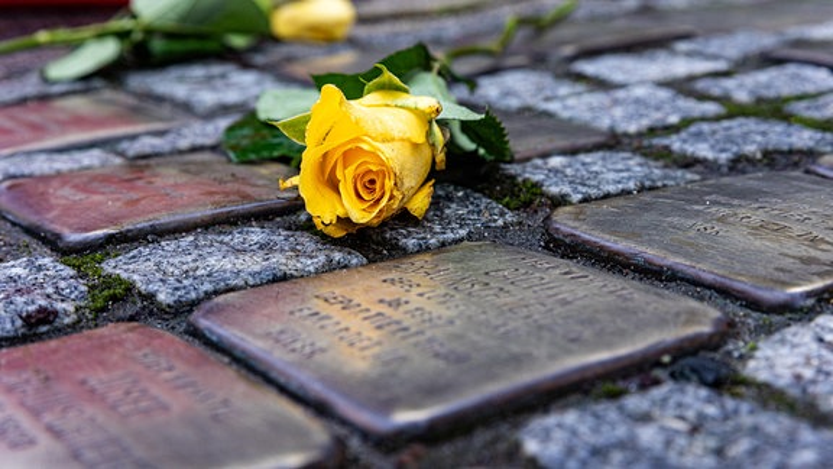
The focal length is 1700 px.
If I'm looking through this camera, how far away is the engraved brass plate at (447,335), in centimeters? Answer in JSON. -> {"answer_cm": 41.5}
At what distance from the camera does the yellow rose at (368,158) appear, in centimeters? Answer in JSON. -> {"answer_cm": 46.6}
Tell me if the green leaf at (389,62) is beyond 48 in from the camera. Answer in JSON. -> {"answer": false}
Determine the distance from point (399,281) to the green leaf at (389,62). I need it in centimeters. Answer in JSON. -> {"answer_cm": 12.4}
